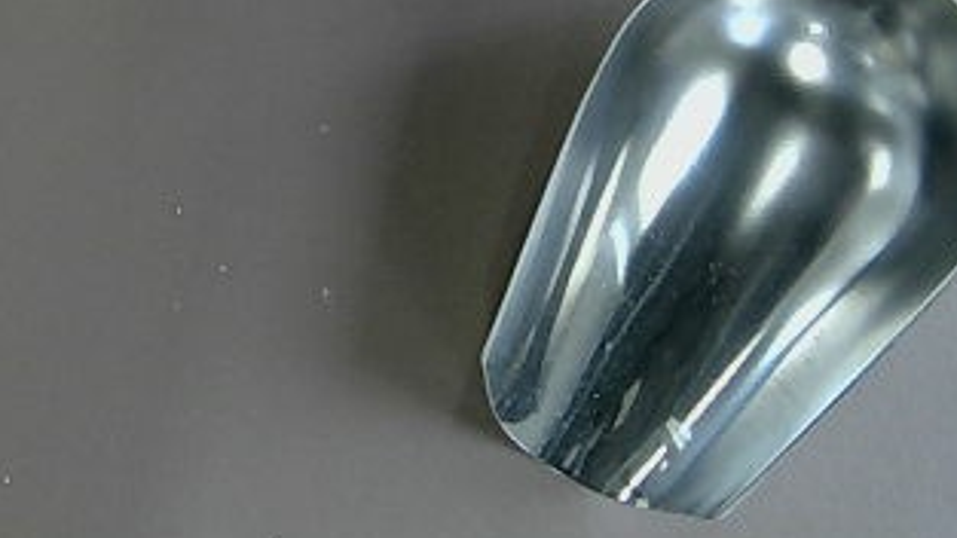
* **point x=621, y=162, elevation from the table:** 27 millimeters
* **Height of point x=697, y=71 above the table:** 25 millimeters
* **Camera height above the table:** 369 millimeters
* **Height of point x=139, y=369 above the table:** 0 millimeters
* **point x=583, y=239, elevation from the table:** 24 millimeters
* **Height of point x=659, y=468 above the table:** 17 millimeters
